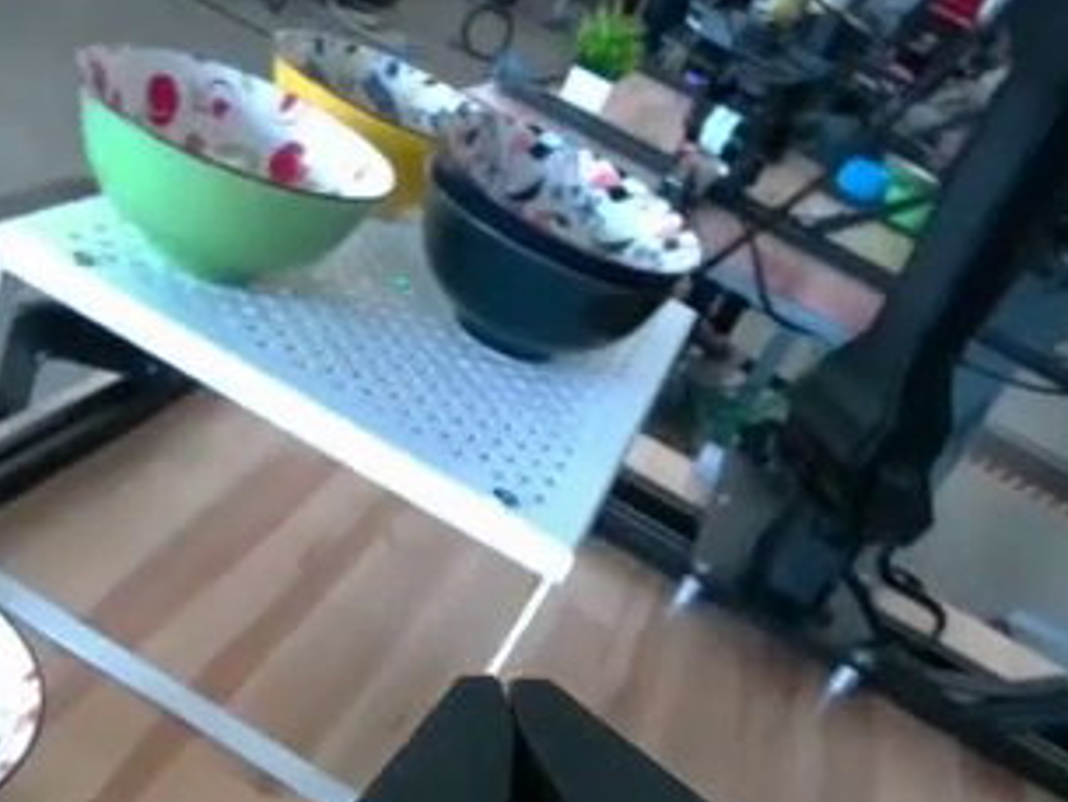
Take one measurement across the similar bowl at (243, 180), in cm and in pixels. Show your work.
Real span ~ 9.5 cm
Opposite edges: (83, 111), (348, 232)
Span in pixels = sqrt((348 - 83)**2 + (232 - 111)**2) = 291 px
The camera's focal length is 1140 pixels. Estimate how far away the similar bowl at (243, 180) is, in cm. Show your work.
Distance = focal length * real span / span in pixels = 1140 * 9.5 / 291 = 37.2 cm
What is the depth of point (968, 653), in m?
0.743
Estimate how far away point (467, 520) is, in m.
0.376
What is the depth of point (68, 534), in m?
0.523
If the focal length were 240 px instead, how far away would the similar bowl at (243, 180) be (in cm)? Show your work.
Distance = focal length * real span / span in pixels = 240 * 9.5 / 291 = 7.8 cm
